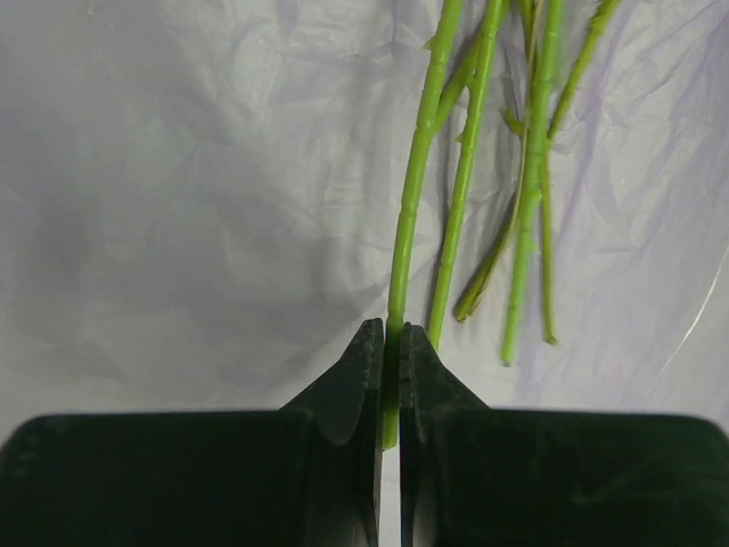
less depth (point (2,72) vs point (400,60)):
point (2,72)
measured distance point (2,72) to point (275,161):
6.6 centimetres
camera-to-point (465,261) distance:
18.5 centimetres
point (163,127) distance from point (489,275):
12.1 centimetres
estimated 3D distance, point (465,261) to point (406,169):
4.4 centimetres
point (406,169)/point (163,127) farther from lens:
point (406,169)
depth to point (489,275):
18.7 centimetres
